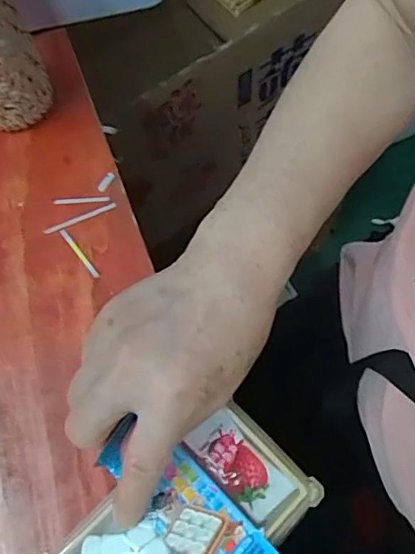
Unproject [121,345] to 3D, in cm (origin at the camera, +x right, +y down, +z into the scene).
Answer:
(-4.2, 3.3, 25.1)

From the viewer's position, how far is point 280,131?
30.6cm

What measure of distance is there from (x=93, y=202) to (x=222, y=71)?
0.280 metres

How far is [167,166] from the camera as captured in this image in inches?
24.86

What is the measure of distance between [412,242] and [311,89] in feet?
0.371

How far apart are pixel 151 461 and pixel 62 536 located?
81 mm

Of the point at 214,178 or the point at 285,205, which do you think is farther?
the point at 214,178

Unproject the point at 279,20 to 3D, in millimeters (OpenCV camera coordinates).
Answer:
(76, -273, 547)

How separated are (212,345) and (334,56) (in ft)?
0.644

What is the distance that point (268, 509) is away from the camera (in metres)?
0.272

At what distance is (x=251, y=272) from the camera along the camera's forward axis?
0.269 meters

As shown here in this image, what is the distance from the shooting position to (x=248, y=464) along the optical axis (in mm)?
279

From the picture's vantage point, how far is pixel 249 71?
0.589 m

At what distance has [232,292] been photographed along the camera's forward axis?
0.264 metres

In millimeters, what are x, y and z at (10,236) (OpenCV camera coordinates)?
(-134, -27, 349)

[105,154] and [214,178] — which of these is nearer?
[105,154]

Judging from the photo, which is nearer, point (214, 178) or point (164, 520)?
point (164, 520)

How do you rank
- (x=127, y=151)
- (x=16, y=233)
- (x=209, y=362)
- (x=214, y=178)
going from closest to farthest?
(x=209, y=362), (x=16, y=233), (x=127, y=151), (x=214, y=178)

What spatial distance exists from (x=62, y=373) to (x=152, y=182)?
371 millimetres

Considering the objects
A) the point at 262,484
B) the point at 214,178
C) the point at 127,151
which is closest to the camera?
the point at 262,484

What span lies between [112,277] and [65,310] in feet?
0.121

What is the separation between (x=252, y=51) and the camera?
560 mm

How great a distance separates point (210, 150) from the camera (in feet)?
2.196
